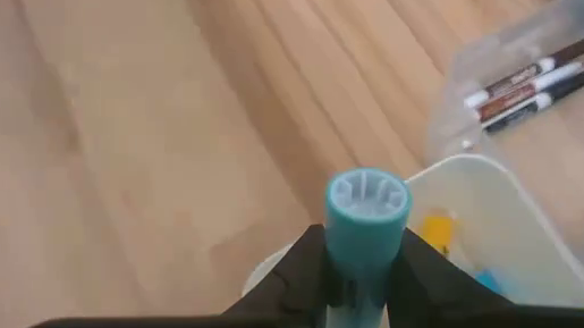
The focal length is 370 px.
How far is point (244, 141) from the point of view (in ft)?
0.853

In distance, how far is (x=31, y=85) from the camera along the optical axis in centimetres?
27.9

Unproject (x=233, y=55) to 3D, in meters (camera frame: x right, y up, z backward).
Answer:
(-0.044, 0.082, -0.284)

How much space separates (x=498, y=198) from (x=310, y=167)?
0.392ft

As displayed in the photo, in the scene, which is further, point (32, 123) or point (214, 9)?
point (214, 9)

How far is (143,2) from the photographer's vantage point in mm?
301

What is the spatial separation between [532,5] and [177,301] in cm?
35.1

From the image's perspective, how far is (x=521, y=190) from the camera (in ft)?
0.523

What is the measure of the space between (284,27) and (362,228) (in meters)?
0.248

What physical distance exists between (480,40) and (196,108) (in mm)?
224

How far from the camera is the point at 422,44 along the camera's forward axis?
28.3 cm

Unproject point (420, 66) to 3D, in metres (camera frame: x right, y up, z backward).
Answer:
(0.098, 0.074, -0.277)

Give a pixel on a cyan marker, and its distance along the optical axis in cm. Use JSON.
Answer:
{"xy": [366, 215], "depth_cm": 7.5}

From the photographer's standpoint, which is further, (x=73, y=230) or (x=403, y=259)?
(x=73, y=230)

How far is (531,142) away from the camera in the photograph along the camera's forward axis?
25.3 cm

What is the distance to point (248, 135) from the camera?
10.28 inches

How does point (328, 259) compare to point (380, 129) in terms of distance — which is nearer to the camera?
point (328, 259)

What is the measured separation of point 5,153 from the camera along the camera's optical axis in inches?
10.29
